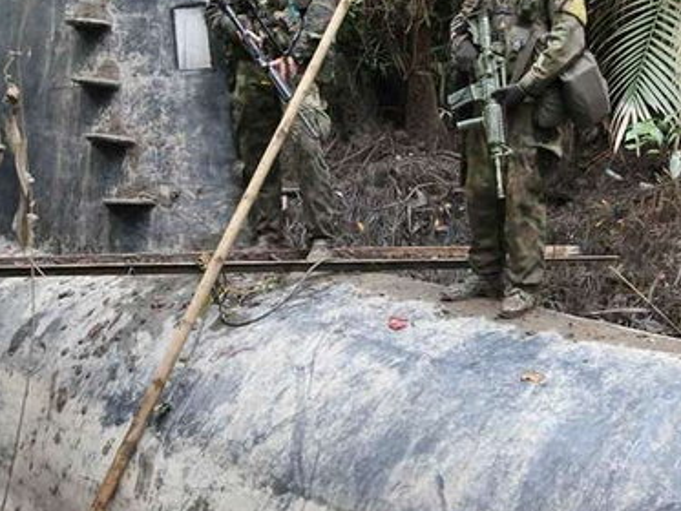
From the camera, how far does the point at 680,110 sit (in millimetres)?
8052

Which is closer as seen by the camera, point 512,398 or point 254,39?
point 512,398

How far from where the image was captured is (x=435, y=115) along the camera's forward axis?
11262mm

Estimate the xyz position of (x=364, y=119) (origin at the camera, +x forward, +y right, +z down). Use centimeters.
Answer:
(1164, 22, -122)

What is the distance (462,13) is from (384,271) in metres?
1.51

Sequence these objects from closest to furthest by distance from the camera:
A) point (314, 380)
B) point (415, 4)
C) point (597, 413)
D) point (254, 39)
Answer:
point (597, 413), point (314, 380), point (254, 39), point (415, 4)

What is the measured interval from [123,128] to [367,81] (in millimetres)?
4327

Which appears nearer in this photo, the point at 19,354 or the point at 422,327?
the point at 422,327

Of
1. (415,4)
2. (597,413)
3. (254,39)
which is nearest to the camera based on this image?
(597,413)

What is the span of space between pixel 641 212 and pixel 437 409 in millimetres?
4379

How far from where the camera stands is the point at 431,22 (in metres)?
11.1

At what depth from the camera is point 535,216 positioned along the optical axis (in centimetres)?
592

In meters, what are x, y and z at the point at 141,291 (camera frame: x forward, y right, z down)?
(7.17, -1.08, 0.20)

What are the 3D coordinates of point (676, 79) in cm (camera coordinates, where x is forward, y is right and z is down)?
(811, 214, -113)

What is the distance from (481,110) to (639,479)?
6.87 feet

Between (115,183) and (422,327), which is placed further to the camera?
(115,183)

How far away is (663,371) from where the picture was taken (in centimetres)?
493

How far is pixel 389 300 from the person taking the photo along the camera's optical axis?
6.30 meters

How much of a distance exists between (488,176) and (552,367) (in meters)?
1.17

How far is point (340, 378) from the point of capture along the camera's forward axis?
5.73 metres

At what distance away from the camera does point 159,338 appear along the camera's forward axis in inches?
261

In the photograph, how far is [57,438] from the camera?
22.0ft

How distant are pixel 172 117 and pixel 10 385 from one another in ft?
5.95
